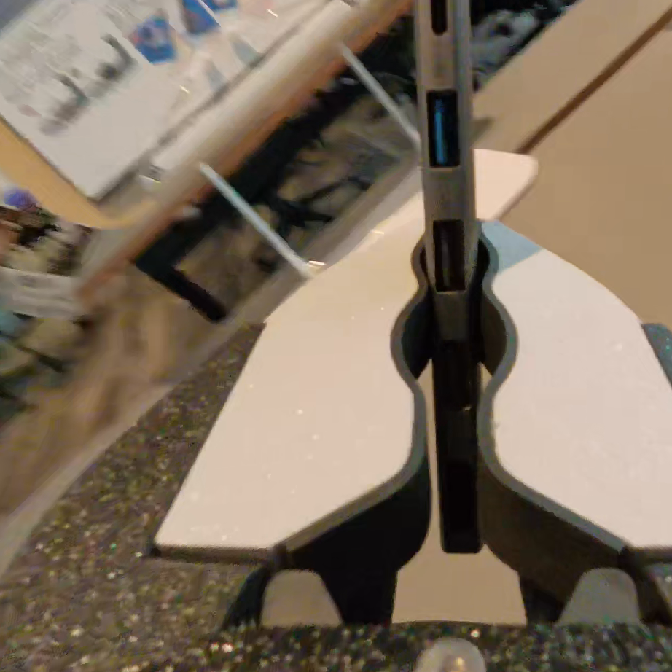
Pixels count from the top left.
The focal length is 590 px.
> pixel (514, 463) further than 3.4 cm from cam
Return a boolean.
true
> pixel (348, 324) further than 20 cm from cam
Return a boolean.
false
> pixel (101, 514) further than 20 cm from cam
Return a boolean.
false
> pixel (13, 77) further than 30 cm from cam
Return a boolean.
true
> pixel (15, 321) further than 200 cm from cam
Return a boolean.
true
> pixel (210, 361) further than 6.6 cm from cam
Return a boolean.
true
